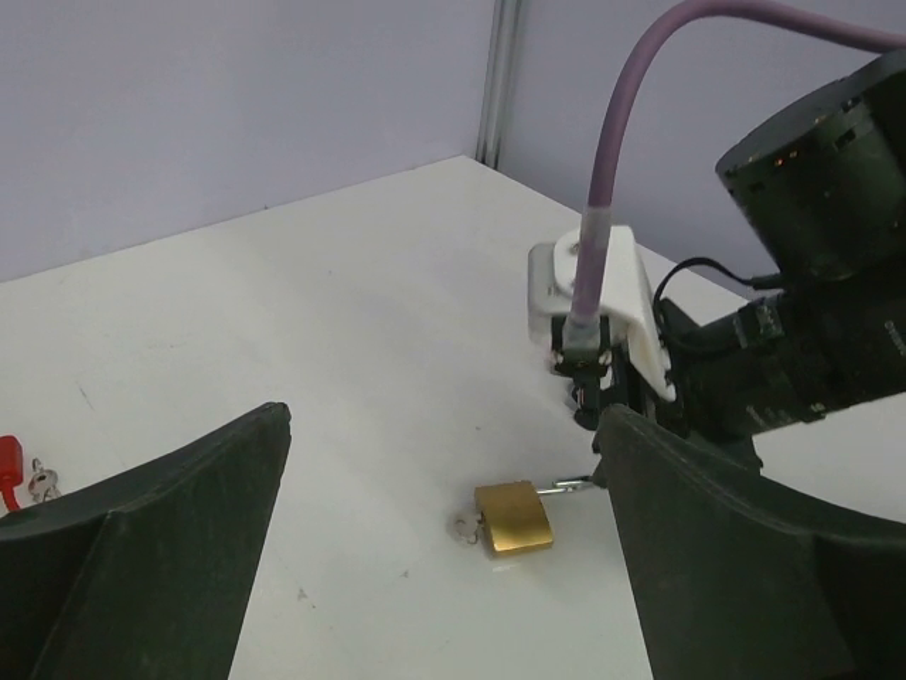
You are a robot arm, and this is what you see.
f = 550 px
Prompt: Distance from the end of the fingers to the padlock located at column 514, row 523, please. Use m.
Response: 0.223

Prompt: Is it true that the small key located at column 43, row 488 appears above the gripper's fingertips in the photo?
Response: no

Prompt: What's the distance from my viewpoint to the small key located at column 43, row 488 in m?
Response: 0.352

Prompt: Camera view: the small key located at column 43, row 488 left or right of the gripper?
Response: left

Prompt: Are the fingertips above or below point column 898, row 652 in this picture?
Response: above

